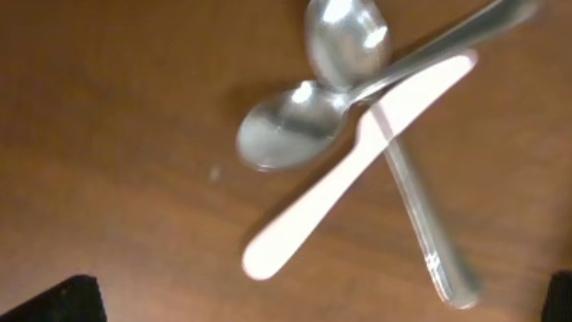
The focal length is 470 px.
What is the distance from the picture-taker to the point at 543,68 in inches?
10.03

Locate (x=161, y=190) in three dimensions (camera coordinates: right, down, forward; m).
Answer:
(-0.073, 0.017, 0.285)

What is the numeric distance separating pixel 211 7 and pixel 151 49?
45 millimetres

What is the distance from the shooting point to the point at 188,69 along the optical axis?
287 mm

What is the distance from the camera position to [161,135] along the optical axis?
287 millimetres

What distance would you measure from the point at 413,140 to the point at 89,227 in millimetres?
198

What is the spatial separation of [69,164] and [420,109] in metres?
0.212

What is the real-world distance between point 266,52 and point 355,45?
0.179 feet

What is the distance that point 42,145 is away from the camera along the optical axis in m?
0.298

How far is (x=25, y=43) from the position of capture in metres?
0.304

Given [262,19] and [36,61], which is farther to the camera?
[36,61]

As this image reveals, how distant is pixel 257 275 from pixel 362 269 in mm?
60

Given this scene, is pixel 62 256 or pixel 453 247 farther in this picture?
pixel 62 256

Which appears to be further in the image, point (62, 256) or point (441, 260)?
point (62, 256)

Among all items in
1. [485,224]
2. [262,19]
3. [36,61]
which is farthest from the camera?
[36,61]

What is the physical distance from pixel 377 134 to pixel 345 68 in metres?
0.042

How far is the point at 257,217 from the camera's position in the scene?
0.276 metres

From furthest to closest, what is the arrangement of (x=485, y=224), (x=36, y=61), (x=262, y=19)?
(x=36, y=61), (x=262, y=19), (x=485, y=224)

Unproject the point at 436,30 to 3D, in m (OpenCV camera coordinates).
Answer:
(0.089, -0.077, 0.265)

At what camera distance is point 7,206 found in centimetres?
30.0

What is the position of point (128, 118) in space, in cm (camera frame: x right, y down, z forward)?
(-9.5, -2.6, 29.1)

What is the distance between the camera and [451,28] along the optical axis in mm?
263

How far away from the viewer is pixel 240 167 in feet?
0.914
